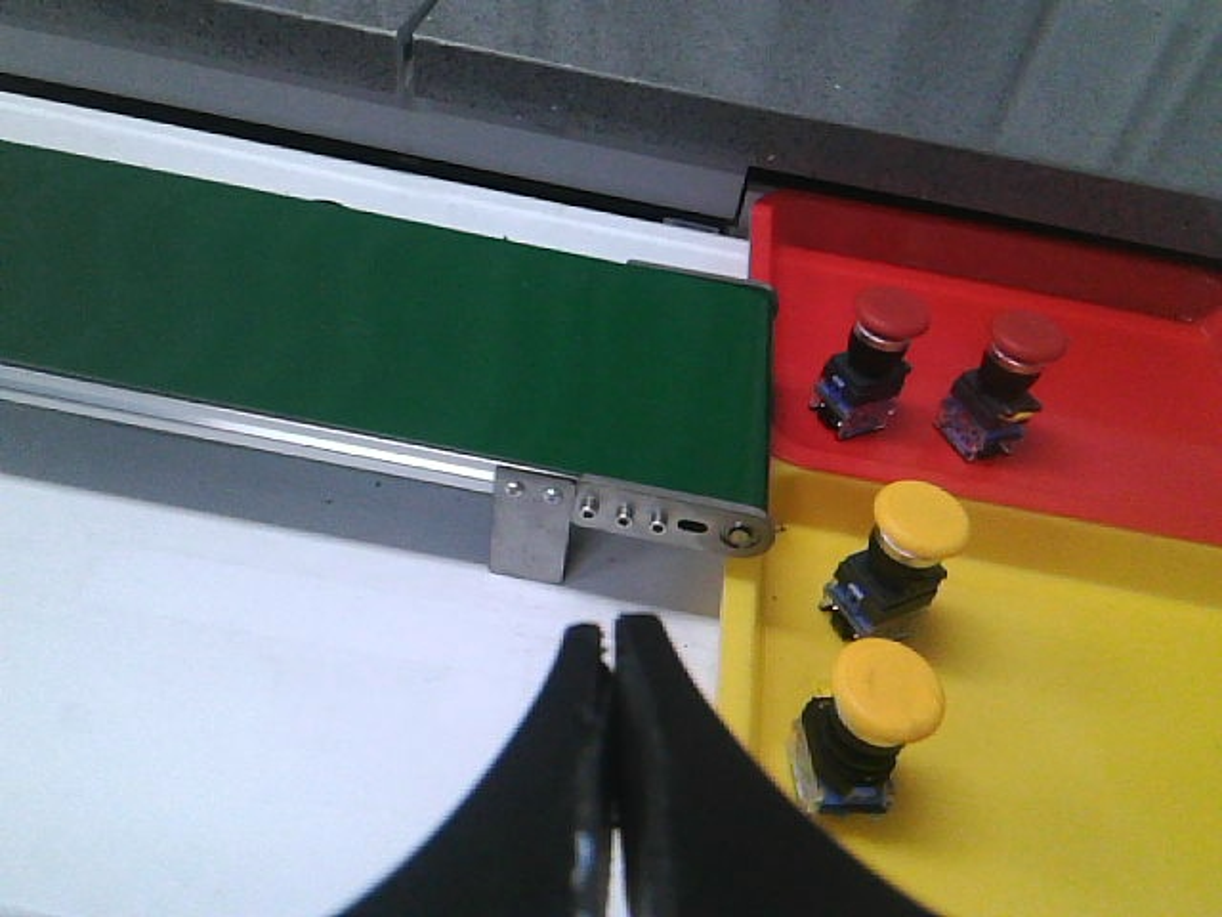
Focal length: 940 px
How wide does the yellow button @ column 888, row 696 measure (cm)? 3.6 cm
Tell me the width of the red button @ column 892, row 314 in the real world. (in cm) 3.5 cm
